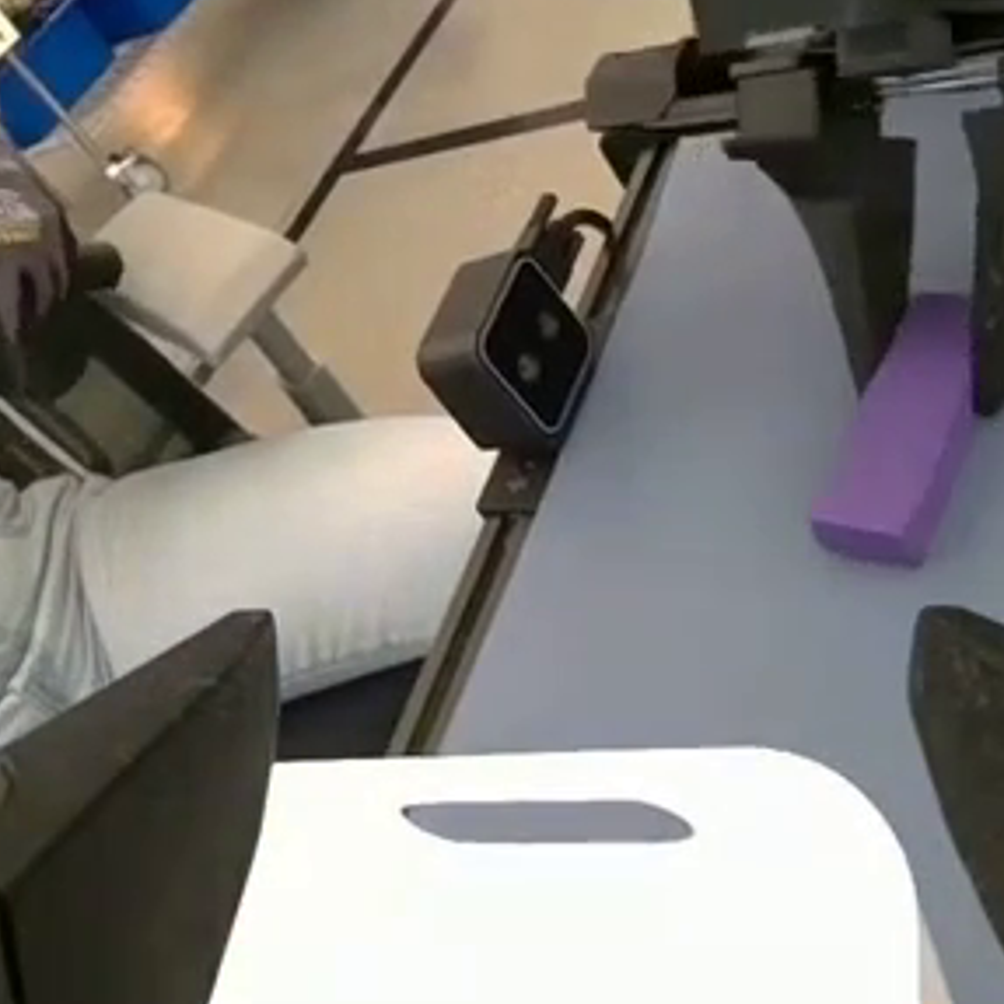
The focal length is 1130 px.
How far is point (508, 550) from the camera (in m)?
0.345
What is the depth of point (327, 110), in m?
2.152
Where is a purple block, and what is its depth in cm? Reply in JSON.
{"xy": [907, 439], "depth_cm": 27.5}
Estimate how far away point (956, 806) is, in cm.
9.6
